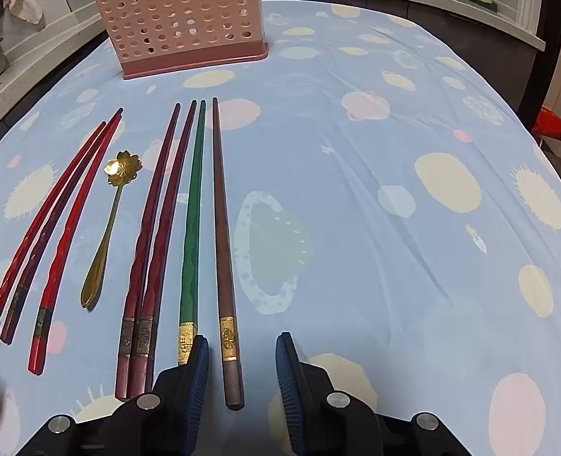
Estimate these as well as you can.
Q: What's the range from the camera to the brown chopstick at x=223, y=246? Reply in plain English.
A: 15.2 cm, roughly.
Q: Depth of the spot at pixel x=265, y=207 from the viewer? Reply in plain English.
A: It's roughly 16.7 cm from the lens.
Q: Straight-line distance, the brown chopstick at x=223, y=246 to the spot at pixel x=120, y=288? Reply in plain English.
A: Straight line: 6.0 cm.
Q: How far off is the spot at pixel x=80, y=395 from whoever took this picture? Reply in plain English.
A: About 10.2 cm from the camera.
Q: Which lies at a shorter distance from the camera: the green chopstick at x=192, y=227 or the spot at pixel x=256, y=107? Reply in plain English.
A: The green chopstick at x=192, y=227 is in front.
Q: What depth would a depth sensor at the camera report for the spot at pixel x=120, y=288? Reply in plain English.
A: The depth is 13.8 cm.
